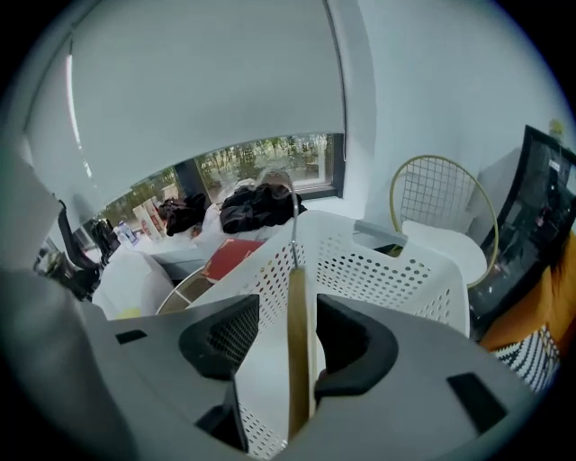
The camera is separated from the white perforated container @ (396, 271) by 17.9cm.
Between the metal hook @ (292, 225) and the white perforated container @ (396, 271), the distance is 18.7cm.
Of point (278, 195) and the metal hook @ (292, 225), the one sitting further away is point (278, 195).
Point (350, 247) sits 22.1cm from the camera.
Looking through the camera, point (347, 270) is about 24.7cm away.
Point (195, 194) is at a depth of 68.0cm.
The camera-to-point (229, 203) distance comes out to 66.3cm.
